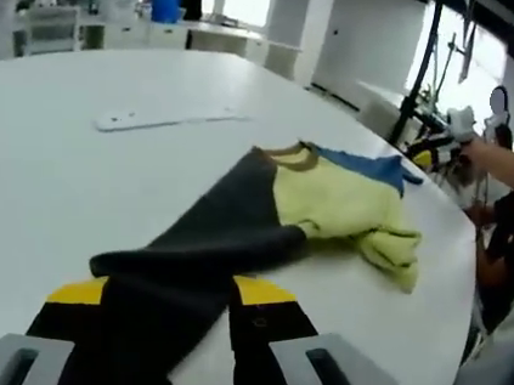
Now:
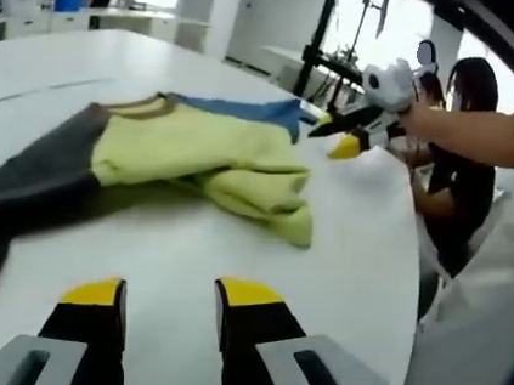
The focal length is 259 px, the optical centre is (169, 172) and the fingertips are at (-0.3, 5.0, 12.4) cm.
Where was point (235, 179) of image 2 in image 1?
[381, 240]
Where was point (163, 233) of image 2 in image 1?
[329, 279]
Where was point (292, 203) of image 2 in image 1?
[410, 260]
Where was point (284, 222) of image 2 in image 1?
[401, 273]
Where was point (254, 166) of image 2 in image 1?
[391, 230]
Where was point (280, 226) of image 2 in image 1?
[397, 275]
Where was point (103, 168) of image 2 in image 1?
[307, 225]
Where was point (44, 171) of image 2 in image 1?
[241, 217]
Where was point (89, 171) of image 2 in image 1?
[289, 226]
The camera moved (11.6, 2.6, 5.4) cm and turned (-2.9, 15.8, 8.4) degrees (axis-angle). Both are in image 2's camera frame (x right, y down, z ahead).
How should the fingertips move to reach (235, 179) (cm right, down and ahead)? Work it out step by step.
Same point in image 1: (381, 240)
Lens distortion: too large to triangulate
Depth by eye ≈ 20.3 cm
Right of the camera = (x − centre x) × depth ÷ focal length = (235 − 169) × 20.3 ÷ 259 = 5.2 cm
Down from the camera = (y − centre y) × depth ÷ focal length = (179 − 172) × 20.3 ÷ 259 = 0.5 cm
From the fingertips = (right, down, depth) − fingertips = (5.2, 0.5, 20.3) − (-0.3, 5.0, 12.4) = (5.5, -4.5, 7.9) cm
Would closing now pinch that exact spot? no
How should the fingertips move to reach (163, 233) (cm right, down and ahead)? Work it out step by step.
Same point in image 1: (329, 279)
Lens distortion: too large to triangulate
Depth by eye ≈ 18.8 cm
Right of the camera ≈ -0.5 cm
Down from the camera ≈ 4.6 cm
From the fingertips = (right, down, depth) − fingertips = (-0.5, 4.6, 18.8) − (-0.3, 5.0, 12.4) = (-0.2, -0.4, 6.4) cm
Would closing now pinch that exact spot? no
